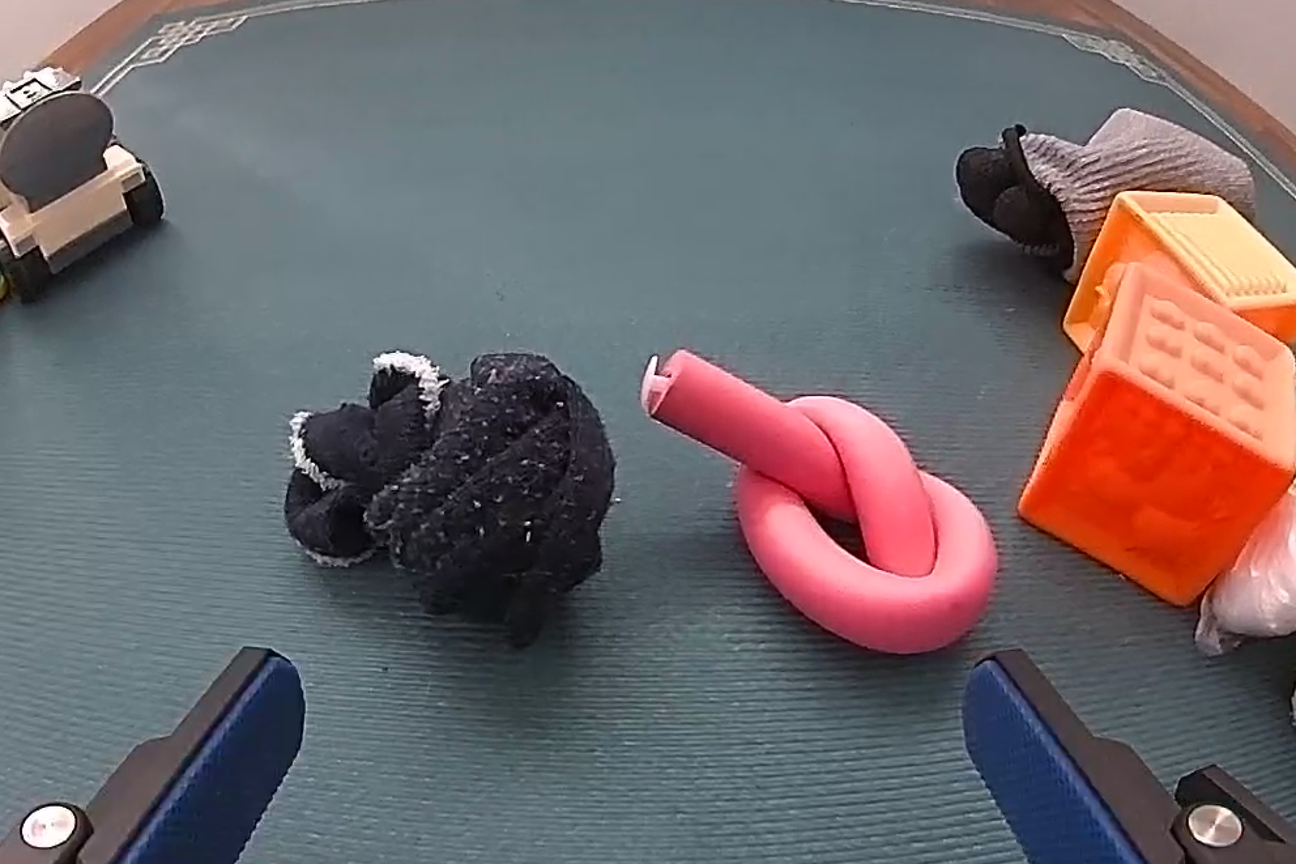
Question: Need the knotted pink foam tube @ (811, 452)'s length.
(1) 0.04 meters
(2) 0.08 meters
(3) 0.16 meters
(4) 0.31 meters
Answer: (2) 0.08 meters

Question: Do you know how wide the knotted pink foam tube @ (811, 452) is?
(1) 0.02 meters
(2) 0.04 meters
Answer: (2) 0.04 meters

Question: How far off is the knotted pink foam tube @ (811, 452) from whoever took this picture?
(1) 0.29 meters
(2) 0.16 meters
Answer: (2) 0.16 meters

